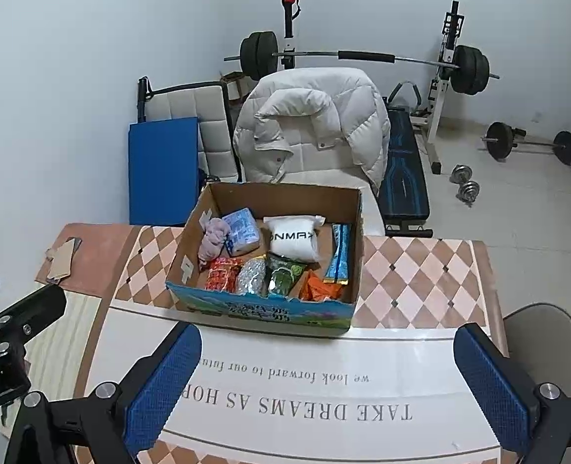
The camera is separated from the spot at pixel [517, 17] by 1123mm.
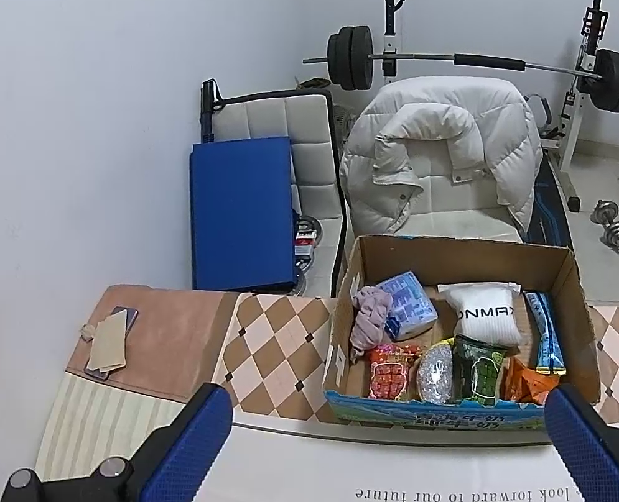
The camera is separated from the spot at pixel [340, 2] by 1534mm.
